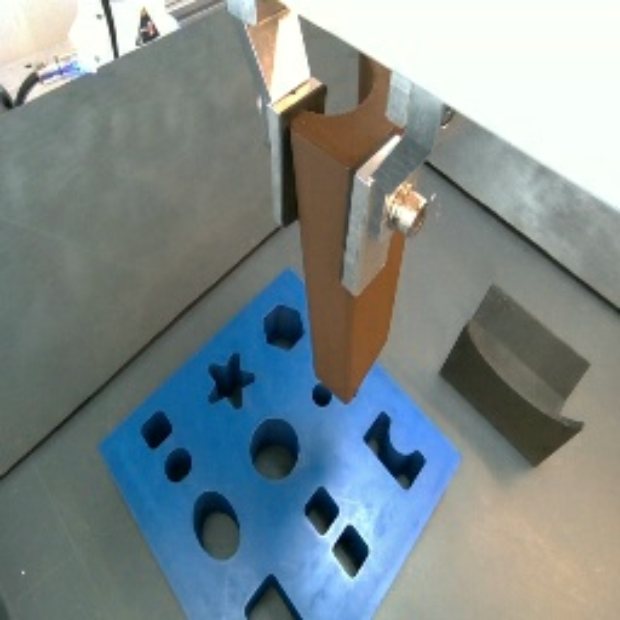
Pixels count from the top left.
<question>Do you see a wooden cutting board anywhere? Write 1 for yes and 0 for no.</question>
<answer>0</answer>
<question>Depth reading at the blue board @ (170, 475)? I need it in cm. Tell me briefly.</question>
<answer>Close to 33.2 centimeters.</answer>
<question>Do you think the surface at (129, 514) or the surface at (192, 565) is closer to the camera? Tell me briefly.</question>
<answer>the surface at (192, 565)</answer>
<question>please estimate depth for the surface at (320, 410)
I need it in cm. Tell me briefly.</question>
<answer>Close to 35.2 centimeters.</answer>
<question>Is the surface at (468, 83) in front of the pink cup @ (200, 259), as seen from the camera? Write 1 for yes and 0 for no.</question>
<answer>I can't answer that: there isn't a pink cup in the photo.</answer>
